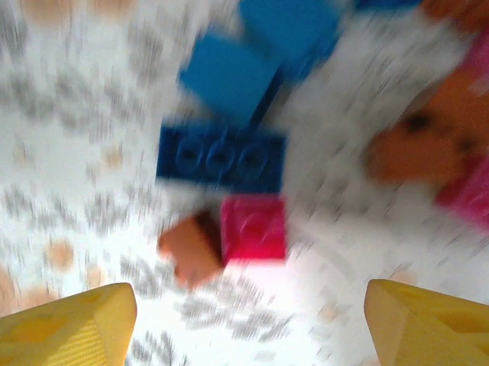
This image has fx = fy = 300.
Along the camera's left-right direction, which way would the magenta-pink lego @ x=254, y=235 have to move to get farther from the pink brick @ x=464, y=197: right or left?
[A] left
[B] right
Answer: [A] left
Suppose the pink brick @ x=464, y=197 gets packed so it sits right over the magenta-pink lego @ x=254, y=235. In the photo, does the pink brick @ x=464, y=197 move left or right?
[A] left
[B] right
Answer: [A] left
